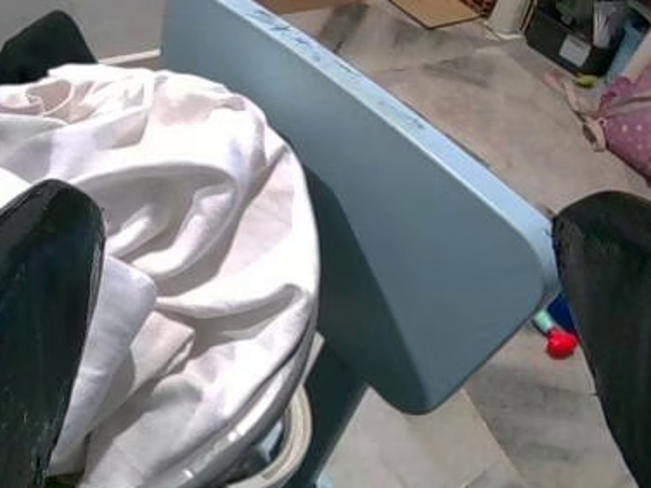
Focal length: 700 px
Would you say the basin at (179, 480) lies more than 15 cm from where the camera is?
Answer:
yes
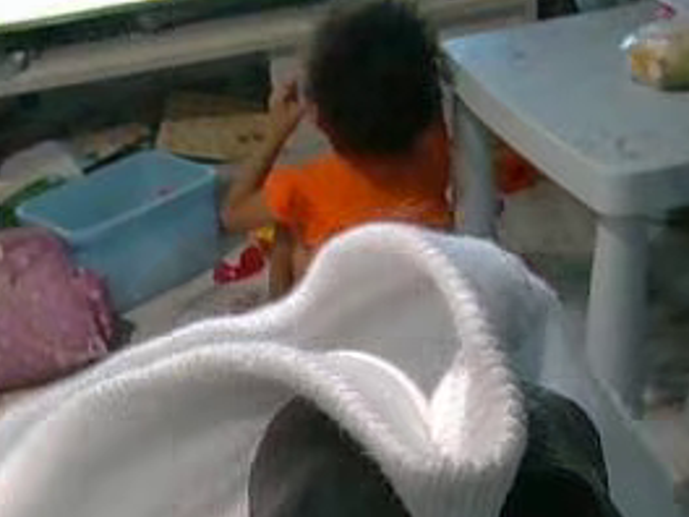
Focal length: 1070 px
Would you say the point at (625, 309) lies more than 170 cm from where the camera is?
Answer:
no
